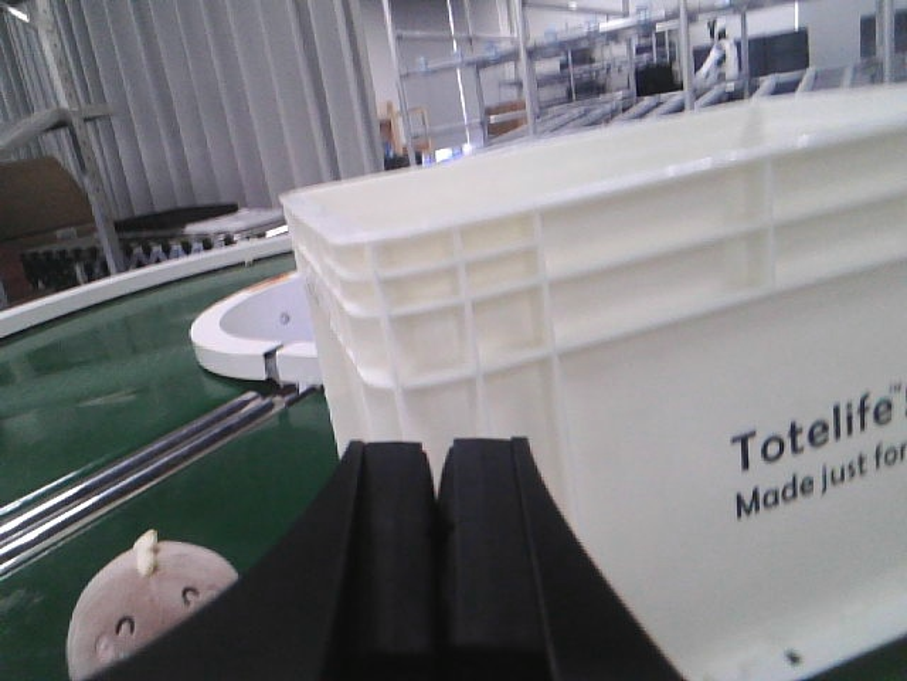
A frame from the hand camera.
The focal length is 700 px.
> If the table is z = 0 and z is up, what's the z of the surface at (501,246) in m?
0.217 m
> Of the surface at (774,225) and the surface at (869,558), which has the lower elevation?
The surface at (869,558)
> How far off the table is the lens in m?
0.262 m
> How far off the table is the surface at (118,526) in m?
0.000 m
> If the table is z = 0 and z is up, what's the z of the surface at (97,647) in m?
0.056 m
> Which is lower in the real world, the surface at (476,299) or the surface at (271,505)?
The surface at (271,505)
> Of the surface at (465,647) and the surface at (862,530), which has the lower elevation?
The surface at (862,530)
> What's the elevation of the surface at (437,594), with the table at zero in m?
0.207 m
